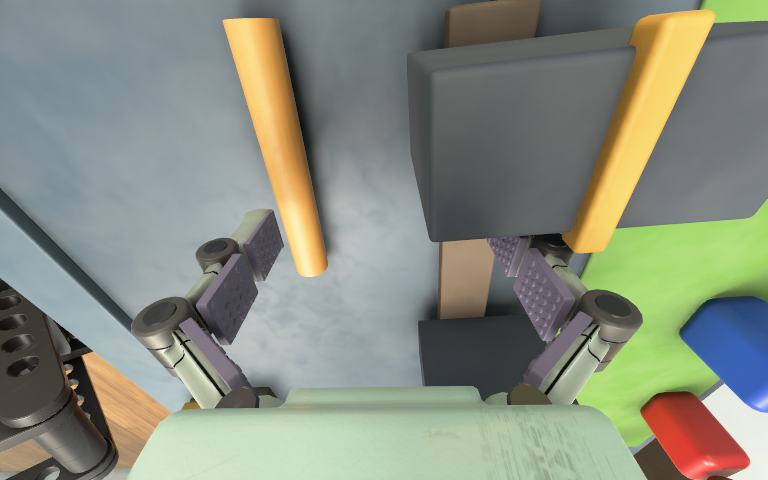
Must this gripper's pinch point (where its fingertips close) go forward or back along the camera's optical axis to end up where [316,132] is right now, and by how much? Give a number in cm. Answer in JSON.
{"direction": "forward", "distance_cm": 2.7}

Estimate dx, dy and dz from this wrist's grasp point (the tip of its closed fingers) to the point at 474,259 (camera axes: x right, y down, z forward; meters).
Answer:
(0.067, 0.022, 0.066)

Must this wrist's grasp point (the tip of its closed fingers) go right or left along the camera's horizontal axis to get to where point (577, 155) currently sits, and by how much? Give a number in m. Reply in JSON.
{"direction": "right", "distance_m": 0.051}

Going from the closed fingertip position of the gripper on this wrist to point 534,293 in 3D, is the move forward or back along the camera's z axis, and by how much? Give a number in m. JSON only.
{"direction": "back", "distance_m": 0.041}

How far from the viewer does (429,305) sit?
259 millimetres

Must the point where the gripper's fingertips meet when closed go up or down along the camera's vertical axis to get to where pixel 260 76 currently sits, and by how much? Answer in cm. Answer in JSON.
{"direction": "up", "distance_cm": 6.9}

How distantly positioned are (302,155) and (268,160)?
19 millimetres

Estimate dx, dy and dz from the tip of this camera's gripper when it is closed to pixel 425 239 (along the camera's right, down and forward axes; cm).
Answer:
(3.2, 0.7, 7.4)

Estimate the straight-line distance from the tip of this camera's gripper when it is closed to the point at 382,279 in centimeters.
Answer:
10.8

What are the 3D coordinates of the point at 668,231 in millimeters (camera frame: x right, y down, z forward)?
(210, -6, 204)

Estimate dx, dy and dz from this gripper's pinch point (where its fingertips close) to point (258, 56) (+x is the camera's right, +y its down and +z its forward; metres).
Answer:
(-0.057, -0.075, -0.015)

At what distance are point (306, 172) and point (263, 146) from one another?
2.7 cm

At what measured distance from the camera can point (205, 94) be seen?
0.508ft

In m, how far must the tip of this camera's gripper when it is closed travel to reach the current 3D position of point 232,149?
0.112

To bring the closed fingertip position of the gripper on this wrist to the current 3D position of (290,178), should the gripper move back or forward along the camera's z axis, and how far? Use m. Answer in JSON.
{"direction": "forward", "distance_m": 0.020}

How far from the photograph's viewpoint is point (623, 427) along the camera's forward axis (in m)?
0.415

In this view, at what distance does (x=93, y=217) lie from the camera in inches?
7.99

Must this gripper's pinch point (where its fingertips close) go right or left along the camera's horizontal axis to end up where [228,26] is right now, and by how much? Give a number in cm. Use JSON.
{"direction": "left", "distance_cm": 6.8}

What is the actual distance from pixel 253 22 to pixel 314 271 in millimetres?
144

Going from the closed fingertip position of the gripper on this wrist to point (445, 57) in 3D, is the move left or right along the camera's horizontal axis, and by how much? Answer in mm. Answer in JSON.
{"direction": "right", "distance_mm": 19}
